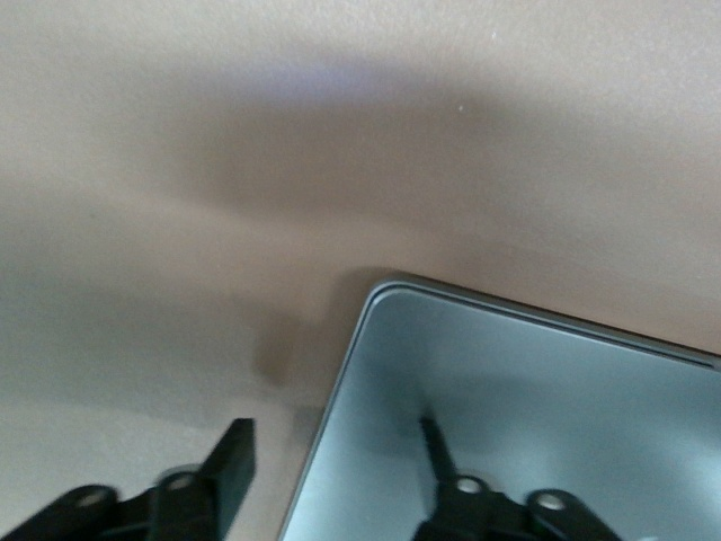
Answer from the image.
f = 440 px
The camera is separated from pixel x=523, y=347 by 15 cm.
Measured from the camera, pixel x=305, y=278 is 14 cm away.
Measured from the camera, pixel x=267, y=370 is 15 cm away.
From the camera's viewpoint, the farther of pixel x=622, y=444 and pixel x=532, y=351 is pixel x=622, y=444.
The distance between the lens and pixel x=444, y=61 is 11 cm.
